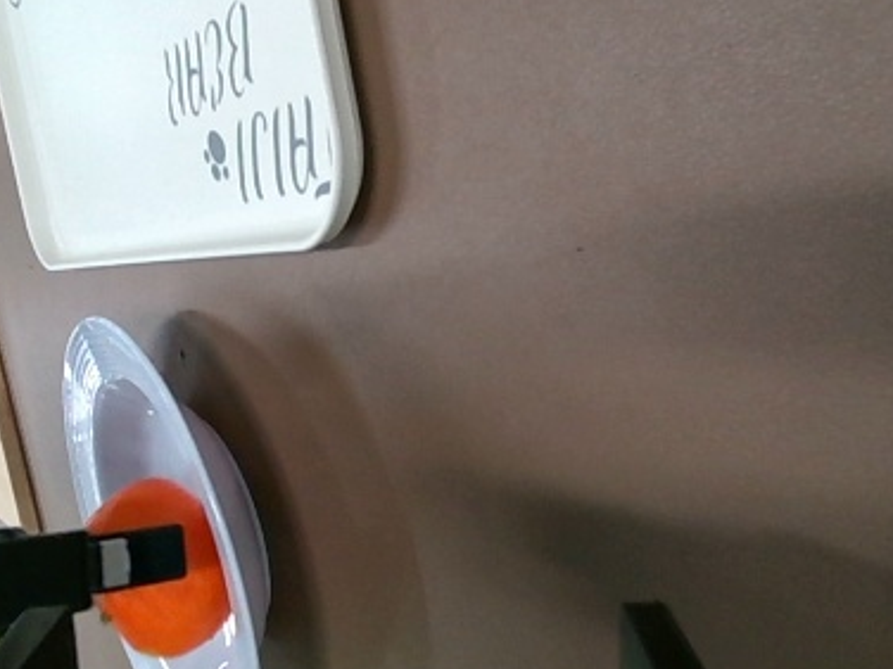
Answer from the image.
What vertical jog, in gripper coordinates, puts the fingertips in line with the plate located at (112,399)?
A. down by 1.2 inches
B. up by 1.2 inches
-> A
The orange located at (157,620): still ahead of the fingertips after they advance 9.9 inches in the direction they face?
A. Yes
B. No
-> B
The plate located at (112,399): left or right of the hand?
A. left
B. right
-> A
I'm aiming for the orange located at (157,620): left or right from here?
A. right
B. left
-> B
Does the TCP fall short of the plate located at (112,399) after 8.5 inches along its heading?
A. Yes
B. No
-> A
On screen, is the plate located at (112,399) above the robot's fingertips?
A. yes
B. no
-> A
